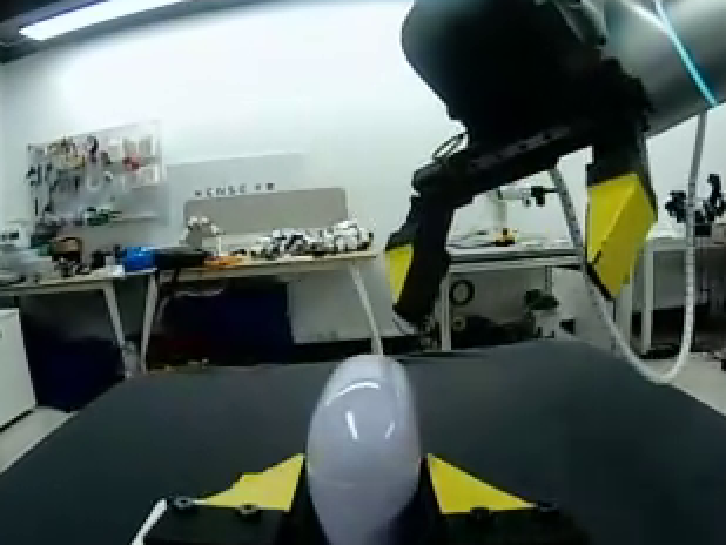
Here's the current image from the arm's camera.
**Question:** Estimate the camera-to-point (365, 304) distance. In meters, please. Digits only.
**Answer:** 2.75

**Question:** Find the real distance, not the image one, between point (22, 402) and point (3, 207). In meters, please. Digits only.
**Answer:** 1.68

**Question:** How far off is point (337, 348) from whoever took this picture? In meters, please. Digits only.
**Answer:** 3.12

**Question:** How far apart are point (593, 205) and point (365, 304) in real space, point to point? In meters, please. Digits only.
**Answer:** 2.60

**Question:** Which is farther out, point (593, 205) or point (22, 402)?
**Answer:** point (22, 402)

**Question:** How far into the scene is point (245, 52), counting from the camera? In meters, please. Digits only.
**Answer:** 3.02

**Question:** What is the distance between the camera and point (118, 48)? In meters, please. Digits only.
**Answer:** 3.00

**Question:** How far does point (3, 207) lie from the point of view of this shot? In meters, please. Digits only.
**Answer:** 3.06

